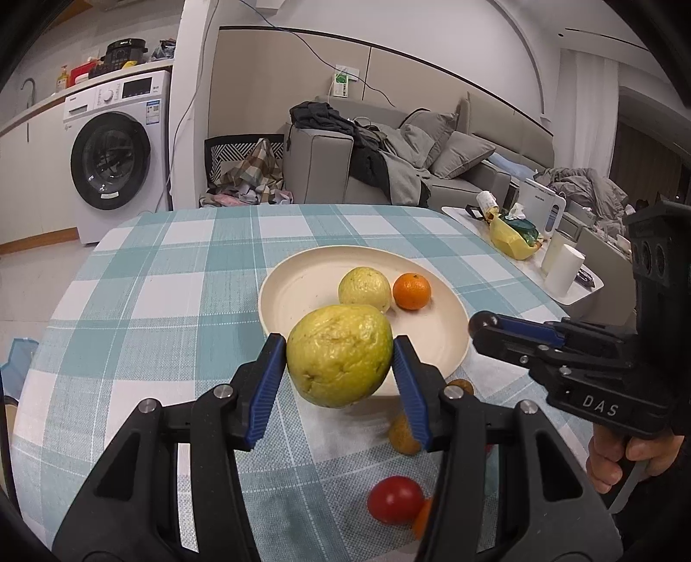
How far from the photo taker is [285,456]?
0.135m

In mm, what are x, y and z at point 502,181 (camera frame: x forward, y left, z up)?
(1409, -1066, 571)

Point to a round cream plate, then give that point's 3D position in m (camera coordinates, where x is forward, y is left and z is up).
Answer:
(302, 294), at (0.263, 0.035, -0.025)

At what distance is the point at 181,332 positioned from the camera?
202 millimetres

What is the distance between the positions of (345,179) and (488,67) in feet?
6.806

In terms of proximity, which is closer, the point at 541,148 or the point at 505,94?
the point at 505,94

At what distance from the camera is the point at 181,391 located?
6.13 inches

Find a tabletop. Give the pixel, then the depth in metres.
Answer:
(143, 303), 0.217 metres

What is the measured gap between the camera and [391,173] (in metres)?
1.129

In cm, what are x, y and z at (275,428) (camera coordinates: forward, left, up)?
(15.1, 4.1, -10.6)

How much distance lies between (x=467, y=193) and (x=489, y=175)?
30.3 cm

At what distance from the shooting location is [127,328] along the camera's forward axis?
7.35 inches

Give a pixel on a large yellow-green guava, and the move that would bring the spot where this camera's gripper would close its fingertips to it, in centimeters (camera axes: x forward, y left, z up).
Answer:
(339, 356), offset (-3.2, -0.1, 0.2)

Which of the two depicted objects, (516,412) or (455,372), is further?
(455,372)

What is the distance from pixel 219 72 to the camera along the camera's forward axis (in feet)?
3.826

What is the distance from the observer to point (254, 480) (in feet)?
0.384

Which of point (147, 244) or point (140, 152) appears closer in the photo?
point (147, 244)

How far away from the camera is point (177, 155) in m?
0.976

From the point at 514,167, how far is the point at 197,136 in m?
2.204

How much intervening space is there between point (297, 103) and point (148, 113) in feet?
3.142
